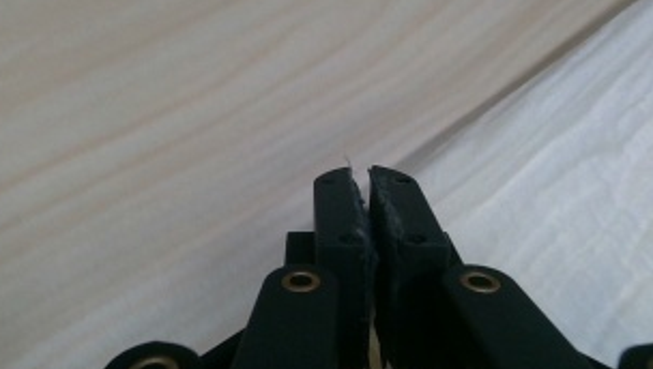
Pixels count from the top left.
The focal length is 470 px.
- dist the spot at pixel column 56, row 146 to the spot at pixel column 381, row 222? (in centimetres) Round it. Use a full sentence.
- Measured point to point, the spot at pixel column 56, row 146 and the spot at pixel column 381, row 222 are 12 centimetres apart.
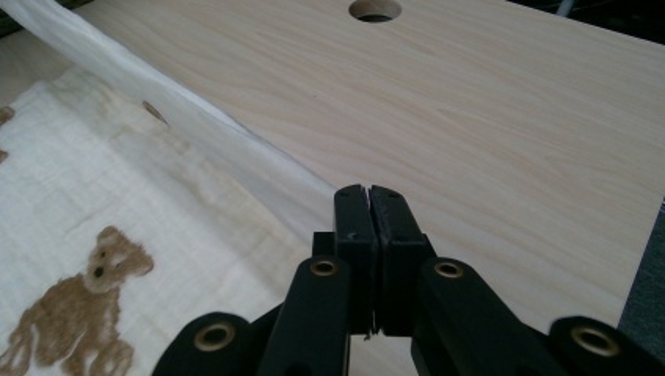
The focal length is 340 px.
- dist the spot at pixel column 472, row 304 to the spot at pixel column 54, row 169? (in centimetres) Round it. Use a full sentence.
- Measured point to point, the spot at pixel column 472, row 304 and the spot at pixel column 54, row 169 are 26 centimetres apart.
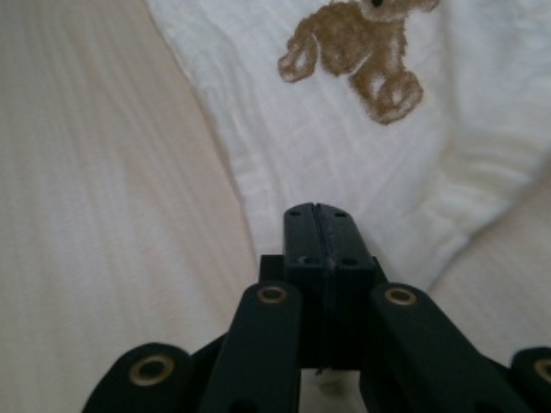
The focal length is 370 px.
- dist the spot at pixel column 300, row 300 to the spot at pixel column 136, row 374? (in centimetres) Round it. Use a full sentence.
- Measured point to point, the spot at pixel column 300, row 300 and the spot at pixel column 136, row 374 are 3 centimetres apart.
